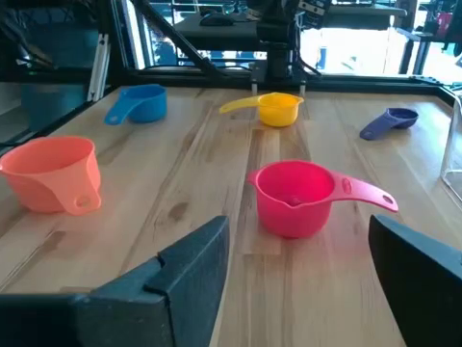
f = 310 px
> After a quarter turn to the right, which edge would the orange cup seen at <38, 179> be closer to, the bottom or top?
top
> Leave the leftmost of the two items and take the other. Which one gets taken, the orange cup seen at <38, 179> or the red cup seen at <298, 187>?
the red cup
